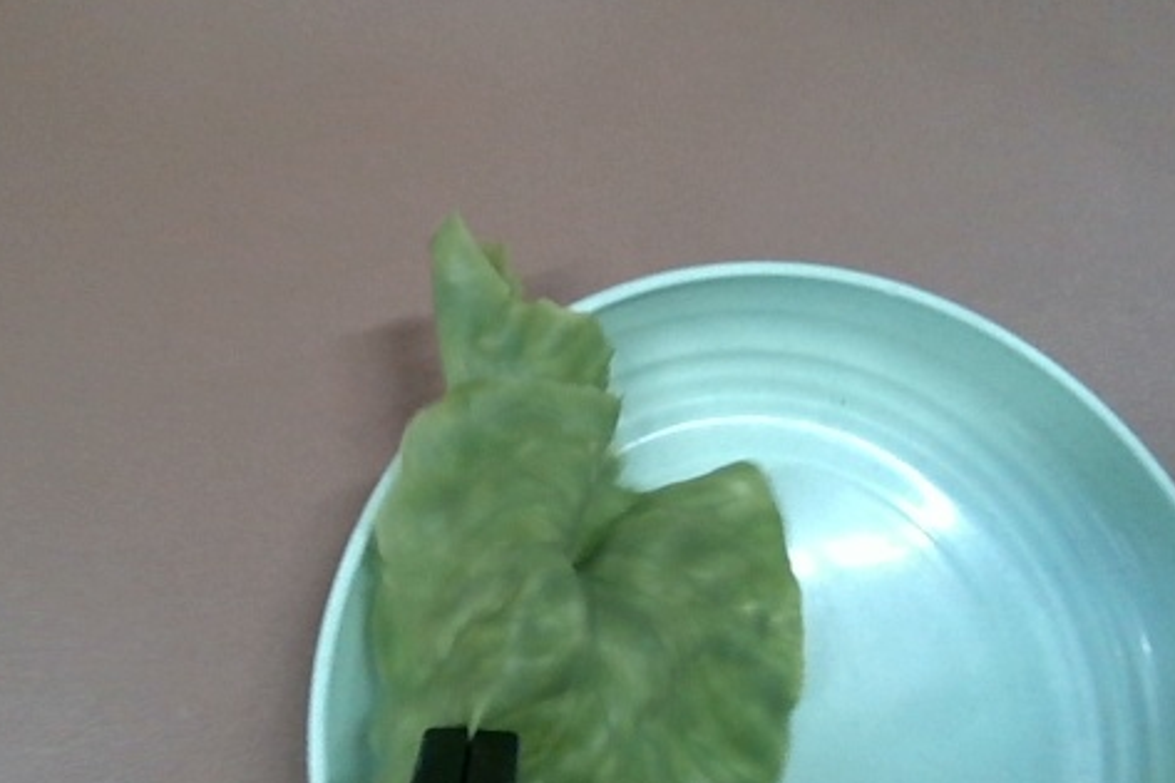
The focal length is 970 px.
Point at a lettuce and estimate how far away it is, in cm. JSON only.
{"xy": [572, 592], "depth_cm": 17.1}
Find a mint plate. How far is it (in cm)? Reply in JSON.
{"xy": [1019, 667], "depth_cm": 21.5}
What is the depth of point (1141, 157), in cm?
26.1
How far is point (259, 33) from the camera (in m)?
0.251
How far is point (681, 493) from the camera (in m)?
0.194
